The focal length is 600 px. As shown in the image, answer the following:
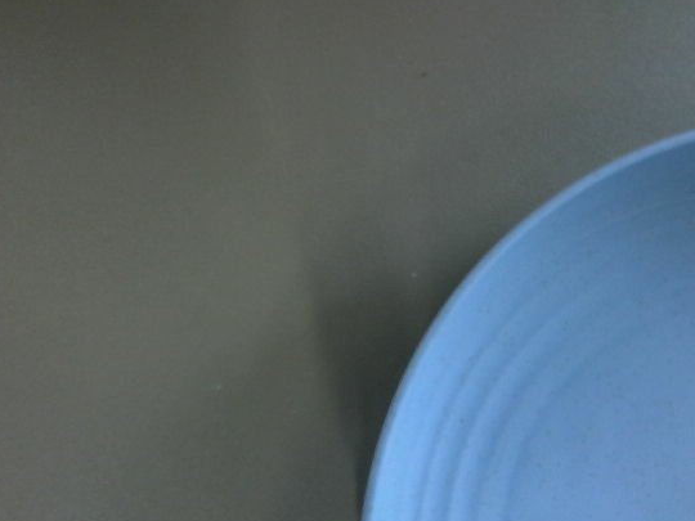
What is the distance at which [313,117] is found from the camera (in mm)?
170

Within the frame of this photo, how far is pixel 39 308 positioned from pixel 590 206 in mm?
153

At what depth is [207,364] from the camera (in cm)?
16.9

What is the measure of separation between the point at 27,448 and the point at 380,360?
4.09 inches

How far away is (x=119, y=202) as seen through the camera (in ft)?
0.55

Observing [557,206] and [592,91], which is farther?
[592,91]

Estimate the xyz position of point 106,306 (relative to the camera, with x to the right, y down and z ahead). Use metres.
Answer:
(-0.069, 0.013, 0.168)

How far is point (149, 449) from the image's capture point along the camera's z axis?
6.66 inches

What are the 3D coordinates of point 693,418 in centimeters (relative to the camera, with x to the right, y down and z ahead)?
(9.7, 4.4, 17.1)

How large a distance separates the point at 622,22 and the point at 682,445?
121mm

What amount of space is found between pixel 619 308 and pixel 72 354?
0.15m

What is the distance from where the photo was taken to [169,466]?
16.9cm

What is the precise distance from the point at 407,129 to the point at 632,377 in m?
0.09

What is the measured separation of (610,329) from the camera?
0.17 m

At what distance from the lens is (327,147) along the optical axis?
0.558ft

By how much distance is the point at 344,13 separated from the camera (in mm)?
170

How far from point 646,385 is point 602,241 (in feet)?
0.15

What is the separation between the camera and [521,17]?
17.1cm

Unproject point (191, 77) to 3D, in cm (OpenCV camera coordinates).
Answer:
(-4.5, -5.2, 16.9)
